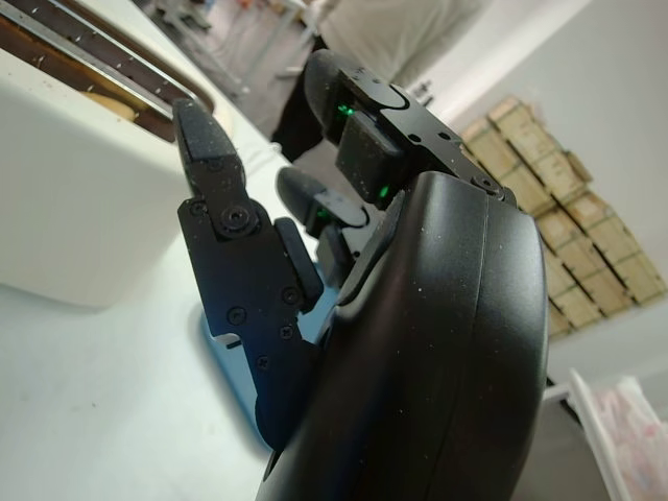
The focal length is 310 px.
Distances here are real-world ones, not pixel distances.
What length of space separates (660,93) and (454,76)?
4.546 ft

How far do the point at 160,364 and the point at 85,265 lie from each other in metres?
0.099

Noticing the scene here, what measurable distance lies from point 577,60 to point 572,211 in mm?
1068

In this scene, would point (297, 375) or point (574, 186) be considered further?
point (574, 186)

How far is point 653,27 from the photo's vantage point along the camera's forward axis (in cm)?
195.7

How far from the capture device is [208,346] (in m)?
0.283

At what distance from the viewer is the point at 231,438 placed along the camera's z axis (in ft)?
0.835

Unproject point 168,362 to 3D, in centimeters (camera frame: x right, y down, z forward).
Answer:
(-12.7, 9.4, 25.5)

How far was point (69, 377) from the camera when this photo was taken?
0.209 metres

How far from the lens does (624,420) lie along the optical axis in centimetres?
107.4

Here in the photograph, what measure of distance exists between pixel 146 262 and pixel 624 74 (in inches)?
122.90

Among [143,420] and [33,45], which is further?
[143,420]

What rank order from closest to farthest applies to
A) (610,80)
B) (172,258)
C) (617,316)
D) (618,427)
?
(172,258) < (618,427) < (610,80) < (617,316)

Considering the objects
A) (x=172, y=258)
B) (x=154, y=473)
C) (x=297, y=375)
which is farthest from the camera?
(x=172, y=258)

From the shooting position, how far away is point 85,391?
211 mm

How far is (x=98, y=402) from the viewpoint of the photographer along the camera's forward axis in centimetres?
21.3

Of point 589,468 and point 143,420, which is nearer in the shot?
point 143,420

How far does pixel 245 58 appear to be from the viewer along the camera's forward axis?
2.522m

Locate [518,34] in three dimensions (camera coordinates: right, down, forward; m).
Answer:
(1.455, -1.594, 2.341)

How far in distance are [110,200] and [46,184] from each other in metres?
0.029

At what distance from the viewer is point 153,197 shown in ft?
0.559

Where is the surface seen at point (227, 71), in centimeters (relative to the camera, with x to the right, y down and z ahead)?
(-75.7, -134.8, 242.1)

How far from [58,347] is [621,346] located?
3.617 metres
